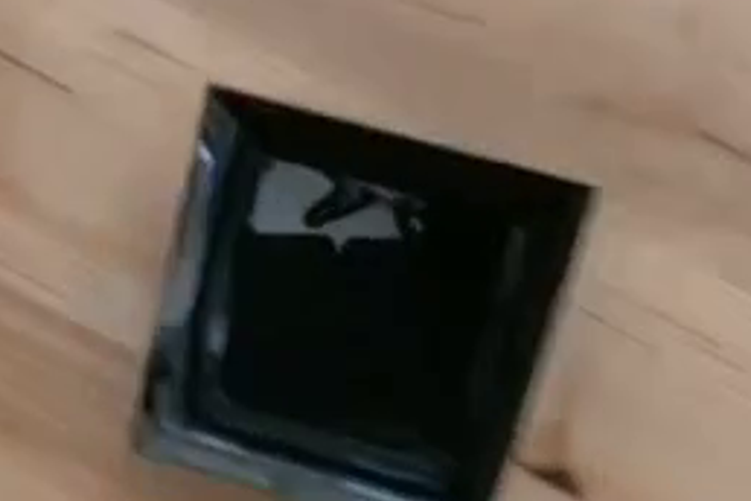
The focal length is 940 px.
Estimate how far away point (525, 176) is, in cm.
15.0
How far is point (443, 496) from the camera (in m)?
0.17
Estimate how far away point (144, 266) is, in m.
0.17
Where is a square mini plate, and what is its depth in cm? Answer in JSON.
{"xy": [368, 321], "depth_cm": 16.5}
